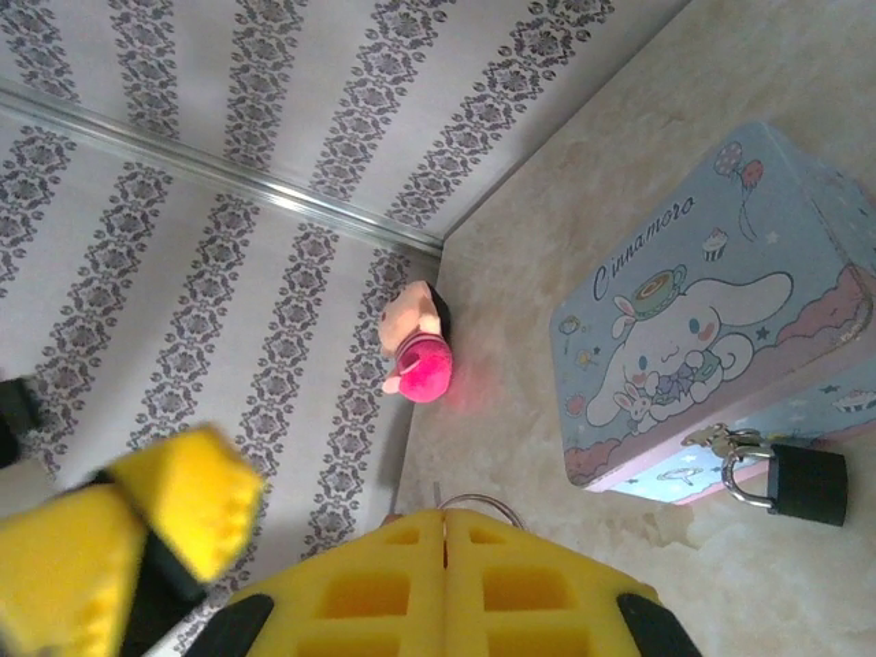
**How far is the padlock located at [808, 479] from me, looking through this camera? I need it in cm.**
around 23.5 centimetres

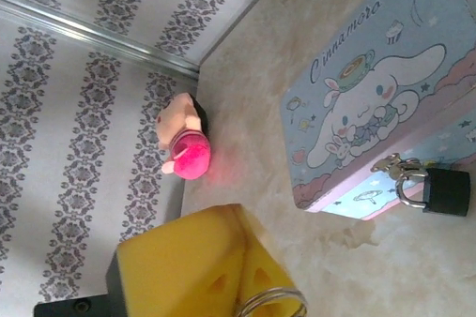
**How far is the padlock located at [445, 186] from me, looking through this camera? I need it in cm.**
around 25.2 centimetres

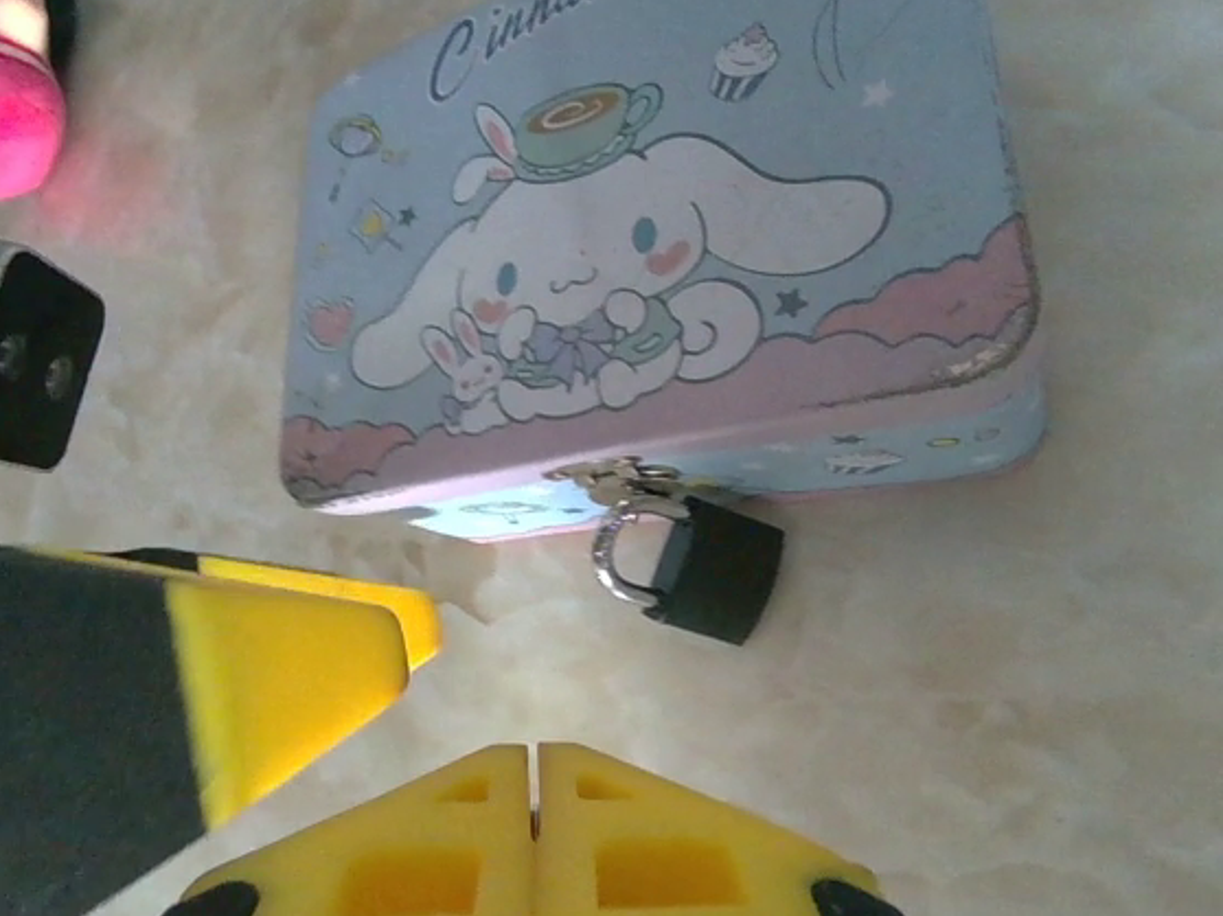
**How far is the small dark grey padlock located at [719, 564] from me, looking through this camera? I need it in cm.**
around 20.9 centimetres

